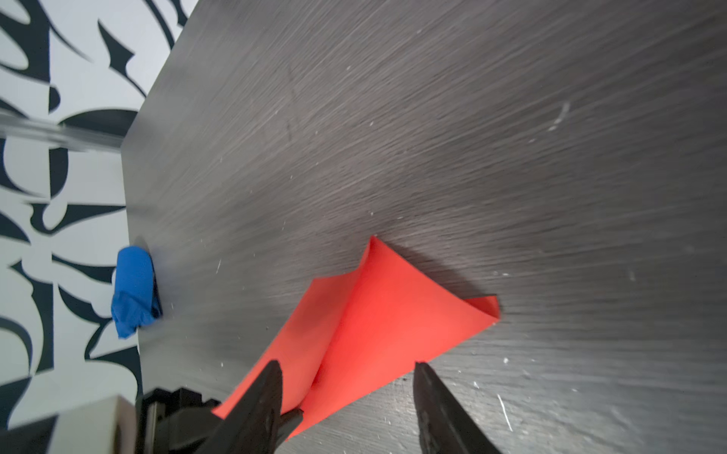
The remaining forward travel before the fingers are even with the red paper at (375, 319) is 6 cm.
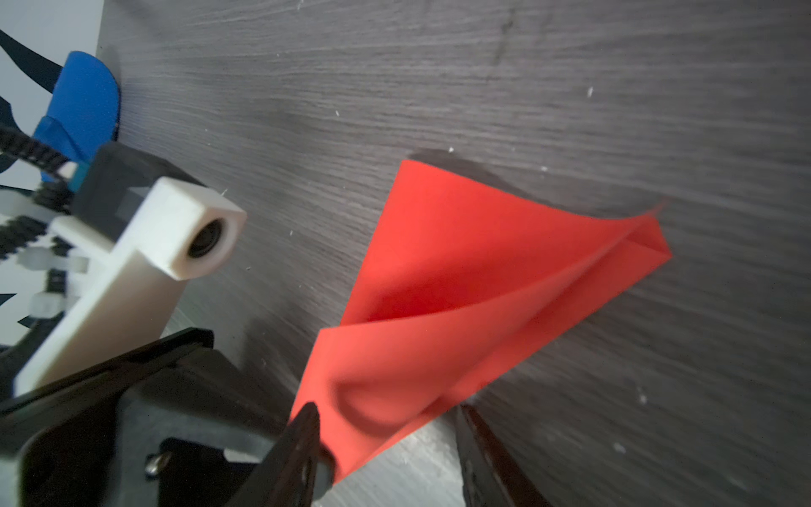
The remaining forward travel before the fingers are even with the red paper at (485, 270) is 2 cm.
